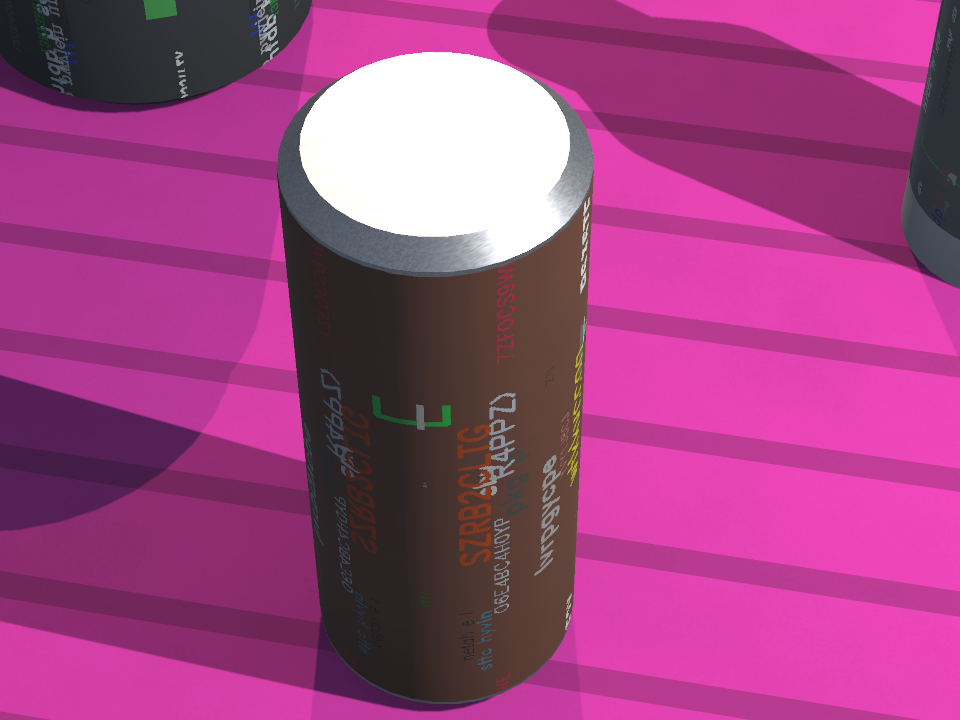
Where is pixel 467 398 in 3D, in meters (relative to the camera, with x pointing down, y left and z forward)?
(0.007, 0.002, 0.378)

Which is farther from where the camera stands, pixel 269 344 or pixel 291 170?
pixel 269 344

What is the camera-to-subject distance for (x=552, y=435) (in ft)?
1.311

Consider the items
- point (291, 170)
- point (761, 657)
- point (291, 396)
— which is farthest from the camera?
point (291, 396)

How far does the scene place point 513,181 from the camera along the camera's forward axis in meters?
0.362

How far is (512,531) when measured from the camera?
411 millimetres

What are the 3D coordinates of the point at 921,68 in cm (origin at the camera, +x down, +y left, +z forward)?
(-7.7, -11.6, 58.3)

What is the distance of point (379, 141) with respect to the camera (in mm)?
369

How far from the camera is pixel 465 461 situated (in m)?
0.391

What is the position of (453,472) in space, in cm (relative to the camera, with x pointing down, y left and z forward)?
(2.0, 0.5, 39.2)

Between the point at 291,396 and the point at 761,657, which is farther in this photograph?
the point at 291,396

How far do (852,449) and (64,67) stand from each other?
0.722 ft

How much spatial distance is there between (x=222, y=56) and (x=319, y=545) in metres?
0.175

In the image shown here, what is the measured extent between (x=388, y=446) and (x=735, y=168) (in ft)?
0.647

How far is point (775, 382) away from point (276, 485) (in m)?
0.117

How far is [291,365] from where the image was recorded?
0.515 metres

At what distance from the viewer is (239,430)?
0.502 metres

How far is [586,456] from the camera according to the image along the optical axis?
1.628 ft

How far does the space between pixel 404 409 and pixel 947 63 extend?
18.0cm

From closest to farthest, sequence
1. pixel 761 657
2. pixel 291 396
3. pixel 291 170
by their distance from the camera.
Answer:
pixel 291 170, pixel 761 657, pixel 291 396

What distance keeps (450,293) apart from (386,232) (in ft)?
0.047

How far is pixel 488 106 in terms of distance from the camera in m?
0.374
